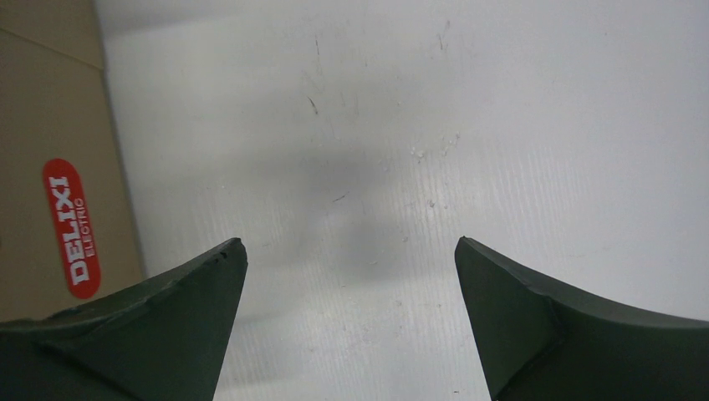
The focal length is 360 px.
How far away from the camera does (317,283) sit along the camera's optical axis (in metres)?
0.27

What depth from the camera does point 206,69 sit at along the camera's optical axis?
255mm

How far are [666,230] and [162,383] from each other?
1.092ft

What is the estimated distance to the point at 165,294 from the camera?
3.50 inches

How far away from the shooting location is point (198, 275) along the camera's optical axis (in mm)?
105

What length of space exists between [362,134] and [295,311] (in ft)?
0.46

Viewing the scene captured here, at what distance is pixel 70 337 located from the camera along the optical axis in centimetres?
5.8

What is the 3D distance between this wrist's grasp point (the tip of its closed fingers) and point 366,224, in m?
0.12

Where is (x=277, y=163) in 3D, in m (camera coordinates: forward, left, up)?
(0.261, 0.056, 0.029)

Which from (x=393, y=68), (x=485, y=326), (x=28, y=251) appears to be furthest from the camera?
(x=393, y=68)

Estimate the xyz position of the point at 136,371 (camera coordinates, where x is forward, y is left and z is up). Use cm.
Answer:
(7.6, 4.6, -3.6)

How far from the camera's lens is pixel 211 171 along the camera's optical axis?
261 mm

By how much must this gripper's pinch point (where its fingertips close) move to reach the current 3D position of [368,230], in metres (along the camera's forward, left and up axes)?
(0.116, -0.011, -0.002)

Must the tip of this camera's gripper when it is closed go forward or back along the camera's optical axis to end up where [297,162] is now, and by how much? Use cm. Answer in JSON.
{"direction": "forward", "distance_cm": 11.2}

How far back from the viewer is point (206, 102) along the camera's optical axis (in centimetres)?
25.7

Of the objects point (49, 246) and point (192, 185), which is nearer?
point (49, 246)

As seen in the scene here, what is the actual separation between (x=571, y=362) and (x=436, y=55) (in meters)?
0.23

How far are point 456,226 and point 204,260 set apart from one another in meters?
0.19

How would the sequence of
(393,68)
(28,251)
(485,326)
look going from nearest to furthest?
(485,326) < (28,251) < (393,68)

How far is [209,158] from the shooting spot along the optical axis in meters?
0.26

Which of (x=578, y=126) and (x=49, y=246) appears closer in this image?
(x=49, y=246)

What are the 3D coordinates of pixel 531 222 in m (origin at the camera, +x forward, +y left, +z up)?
(0.266, -0.130, -0.014)

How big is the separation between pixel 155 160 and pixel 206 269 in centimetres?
18.6

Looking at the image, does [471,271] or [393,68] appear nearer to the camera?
[471,271]

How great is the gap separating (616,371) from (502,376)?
5.2 cm

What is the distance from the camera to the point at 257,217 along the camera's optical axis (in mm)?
264

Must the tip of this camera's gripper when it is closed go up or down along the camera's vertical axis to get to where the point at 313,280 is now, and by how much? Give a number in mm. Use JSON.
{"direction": "down", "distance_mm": 39}
